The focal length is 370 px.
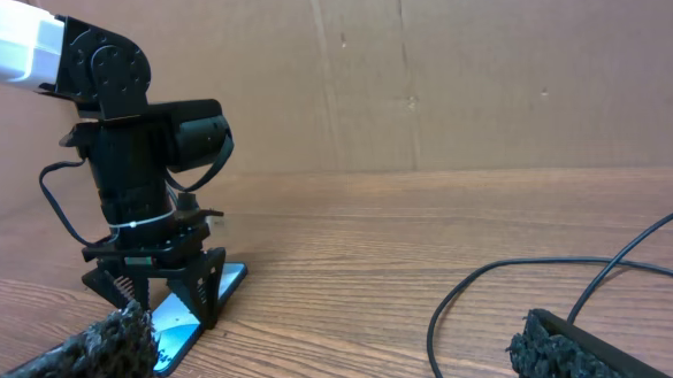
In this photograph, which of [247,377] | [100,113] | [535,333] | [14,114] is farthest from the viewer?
[14,114]

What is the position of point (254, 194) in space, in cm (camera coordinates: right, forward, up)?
(-14.8, 68.4, -1.1)

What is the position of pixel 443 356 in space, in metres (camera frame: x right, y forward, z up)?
(0.086, 0.297, -0.135)

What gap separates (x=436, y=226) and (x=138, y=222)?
0.333 m

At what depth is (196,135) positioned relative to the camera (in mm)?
350

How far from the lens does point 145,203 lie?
0.330m

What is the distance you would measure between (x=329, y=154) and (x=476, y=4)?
1.115 feet

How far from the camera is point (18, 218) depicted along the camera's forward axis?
0.823m

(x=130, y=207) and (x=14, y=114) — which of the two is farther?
(x=14, y=114)

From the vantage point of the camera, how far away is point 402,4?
0.544 metres

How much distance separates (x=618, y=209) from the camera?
427 mm

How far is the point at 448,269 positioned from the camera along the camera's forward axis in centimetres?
39.2

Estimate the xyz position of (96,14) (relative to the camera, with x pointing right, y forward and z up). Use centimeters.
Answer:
(-50.2, 78.2, 36.5)

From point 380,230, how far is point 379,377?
22.0 centimetres

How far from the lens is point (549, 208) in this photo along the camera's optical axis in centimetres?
45.8

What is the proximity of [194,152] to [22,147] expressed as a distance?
792mm

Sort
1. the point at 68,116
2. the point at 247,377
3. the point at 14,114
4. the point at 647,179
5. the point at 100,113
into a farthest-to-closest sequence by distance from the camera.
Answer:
the point at 68,116 > the point at 14,114 > the point at 647,179 > the point at 247,377 > the point at 100,113

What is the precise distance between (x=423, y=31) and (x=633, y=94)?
0.290 metres

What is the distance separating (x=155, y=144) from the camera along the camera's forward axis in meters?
0.334

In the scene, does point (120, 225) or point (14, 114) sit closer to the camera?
point (120, 225)

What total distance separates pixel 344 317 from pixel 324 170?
395 millimetres

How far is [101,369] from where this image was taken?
0.074 m

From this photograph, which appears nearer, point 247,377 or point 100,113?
point 100,113
